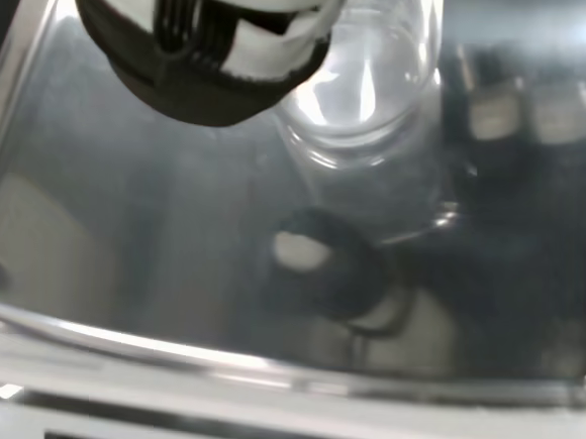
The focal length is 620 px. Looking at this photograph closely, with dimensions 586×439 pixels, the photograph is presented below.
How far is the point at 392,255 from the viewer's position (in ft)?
0.54

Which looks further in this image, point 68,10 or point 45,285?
point 68,10

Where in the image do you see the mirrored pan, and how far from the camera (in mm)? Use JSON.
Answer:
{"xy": [142, 241], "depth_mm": 178}

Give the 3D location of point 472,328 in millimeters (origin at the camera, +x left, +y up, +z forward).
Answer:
(-44, -27, 152)

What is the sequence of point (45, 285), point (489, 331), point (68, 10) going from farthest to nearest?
1. point (68, 10)
2. point (45, 285)
3. point (489, 331)

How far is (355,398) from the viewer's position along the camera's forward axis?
0.16 metres

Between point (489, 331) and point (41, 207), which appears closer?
point (489, 331)

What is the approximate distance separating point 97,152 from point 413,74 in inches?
3.86

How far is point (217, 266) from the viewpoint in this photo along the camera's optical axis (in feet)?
0.56

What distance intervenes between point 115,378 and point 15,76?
0.329 ft

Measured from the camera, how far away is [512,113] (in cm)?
17.0

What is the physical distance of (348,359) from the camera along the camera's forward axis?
0.15 metres

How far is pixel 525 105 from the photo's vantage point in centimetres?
17.0

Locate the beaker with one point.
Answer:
(369, 91)

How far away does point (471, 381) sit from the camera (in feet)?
0.48

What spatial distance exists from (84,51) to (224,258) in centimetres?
8.8

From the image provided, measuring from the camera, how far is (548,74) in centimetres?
17.1

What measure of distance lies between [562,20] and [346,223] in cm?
8.4

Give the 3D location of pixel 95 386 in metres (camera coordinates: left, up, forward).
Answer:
(0.057, -0.049, 0.180)
